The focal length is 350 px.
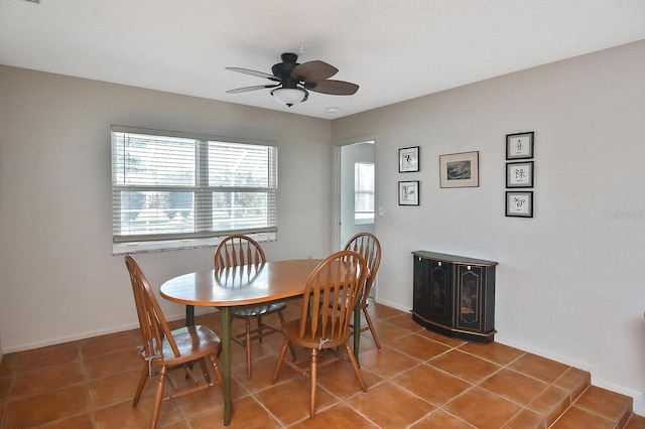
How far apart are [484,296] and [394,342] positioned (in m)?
0.91

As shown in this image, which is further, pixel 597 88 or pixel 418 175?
pixel 418 175

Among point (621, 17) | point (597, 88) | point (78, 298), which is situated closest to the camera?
point (621, 17)

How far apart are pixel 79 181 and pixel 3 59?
1064 mm

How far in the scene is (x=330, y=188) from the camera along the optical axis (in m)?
5.05

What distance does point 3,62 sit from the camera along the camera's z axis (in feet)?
9.36

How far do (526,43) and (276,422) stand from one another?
300 centimetres

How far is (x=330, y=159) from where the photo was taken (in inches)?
199

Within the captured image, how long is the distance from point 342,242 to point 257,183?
175 cm

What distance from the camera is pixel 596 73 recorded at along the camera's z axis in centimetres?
263

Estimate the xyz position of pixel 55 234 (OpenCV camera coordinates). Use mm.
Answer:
(-2375, 175, 3150)

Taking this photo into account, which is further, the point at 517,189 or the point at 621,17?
the point at 517,189

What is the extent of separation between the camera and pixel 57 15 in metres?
2.12

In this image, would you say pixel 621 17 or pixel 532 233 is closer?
pixel 621 17

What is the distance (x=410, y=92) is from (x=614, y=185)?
1.95 m

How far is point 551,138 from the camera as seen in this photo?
9.42ft

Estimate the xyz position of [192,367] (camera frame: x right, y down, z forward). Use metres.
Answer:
(-0.95, 1.12, 2.58)

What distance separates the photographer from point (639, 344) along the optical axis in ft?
8.13

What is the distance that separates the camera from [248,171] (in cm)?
425

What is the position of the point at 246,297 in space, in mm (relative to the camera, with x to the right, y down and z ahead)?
(-456, 499, 2121)

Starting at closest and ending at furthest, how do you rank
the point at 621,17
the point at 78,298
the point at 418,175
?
the point at 621,17, the point at 78,298, the point at 418,175

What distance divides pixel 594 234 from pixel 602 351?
0.88m

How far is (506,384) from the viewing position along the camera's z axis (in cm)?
252
